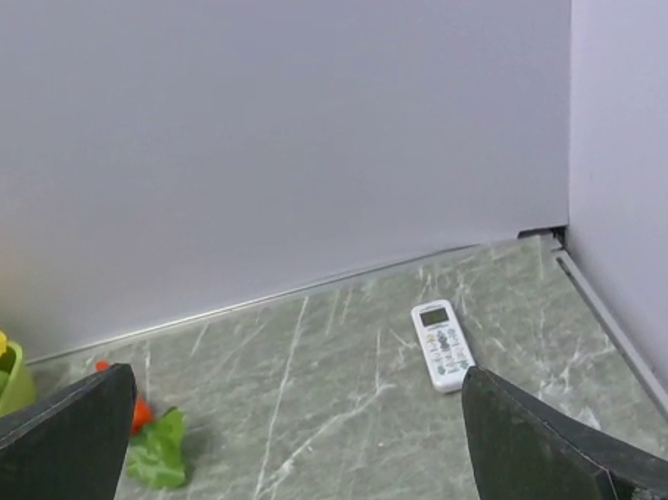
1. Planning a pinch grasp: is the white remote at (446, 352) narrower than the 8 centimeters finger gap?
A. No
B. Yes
B.
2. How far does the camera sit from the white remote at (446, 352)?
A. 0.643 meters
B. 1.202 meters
A.
